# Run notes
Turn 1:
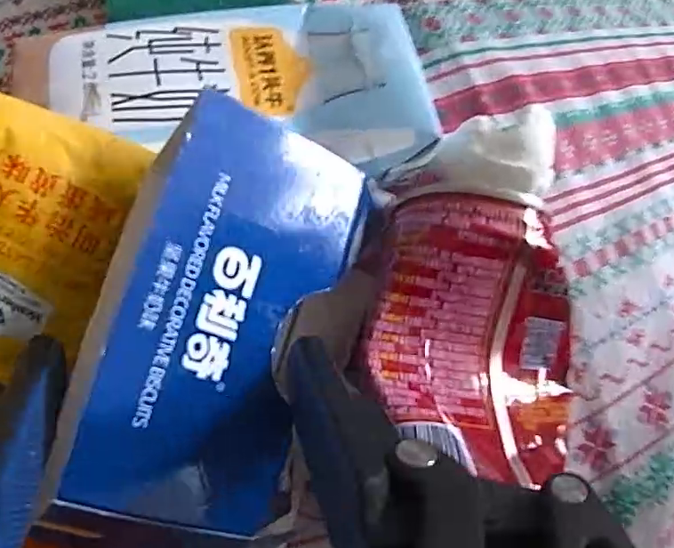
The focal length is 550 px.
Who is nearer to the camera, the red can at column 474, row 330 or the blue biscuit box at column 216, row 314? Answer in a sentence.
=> The closer one is the blue biscuit box.
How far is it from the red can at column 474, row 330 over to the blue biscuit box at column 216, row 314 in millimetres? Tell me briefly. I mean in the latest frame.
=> approx 62 mm
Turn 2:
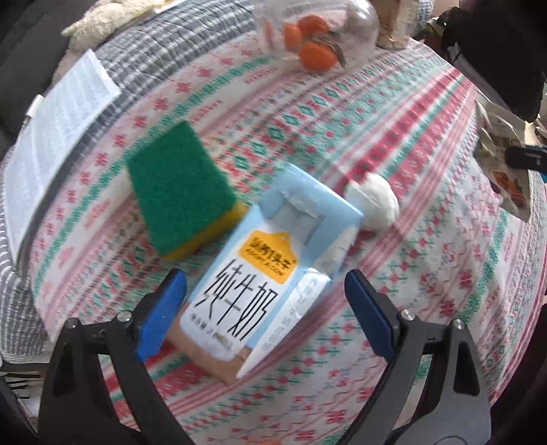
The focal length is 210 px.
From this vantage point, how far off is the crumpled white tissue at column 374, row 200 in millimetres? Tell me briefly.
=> About 119 mm from the camera.
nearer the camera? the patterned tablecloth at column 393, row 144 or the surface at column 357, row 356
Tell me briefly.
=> Looks like the surface at column 357, row 356.
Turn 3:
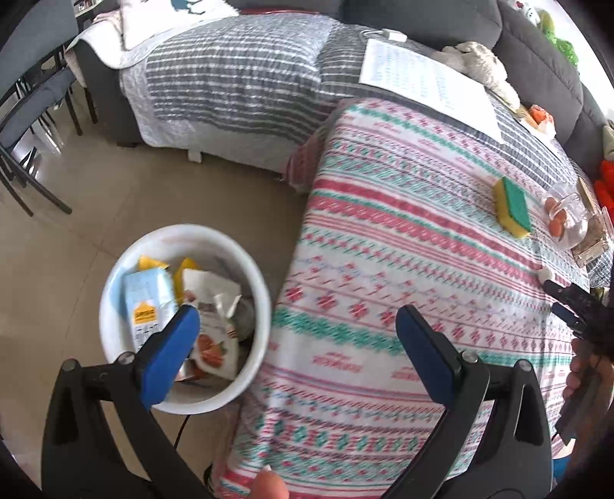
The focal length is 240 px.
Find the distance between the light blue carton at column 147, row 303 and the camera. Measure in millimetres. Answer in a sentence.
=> Its depth is about 199 mm.
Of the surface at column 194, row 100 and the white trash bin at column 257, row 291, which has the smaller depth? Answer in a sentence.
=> The nearer one is the white trash bin at column 257, row 291.
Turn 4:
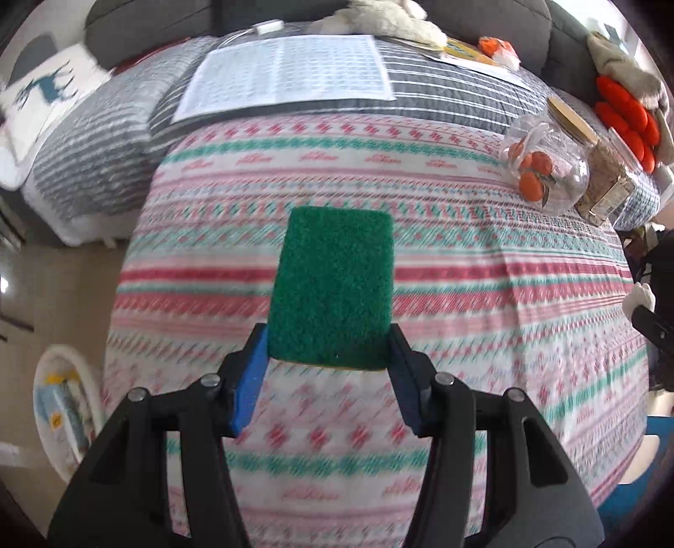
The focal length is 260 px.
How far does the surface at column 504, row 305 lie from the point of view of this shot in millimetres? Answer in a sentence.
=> I'd say 192 mm.
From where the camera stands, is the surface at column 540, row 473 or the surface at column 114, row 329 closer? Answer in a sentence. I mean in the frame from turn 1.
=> It looks like the surface at column 114, row 329 is nearer.
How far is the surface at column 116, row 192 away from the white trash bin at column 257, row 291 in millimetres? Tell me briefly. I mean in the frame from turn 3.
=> ~722 mm
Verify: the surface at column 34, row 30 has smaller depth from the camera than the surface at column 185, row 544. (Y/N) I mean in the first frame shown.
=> N
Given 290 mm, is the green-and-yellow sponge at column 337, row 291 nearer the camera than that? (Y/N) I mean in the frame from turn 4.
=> Y
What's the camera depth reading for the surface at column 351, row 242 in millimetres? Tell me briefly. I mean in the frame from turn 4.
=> Around 131 mm.
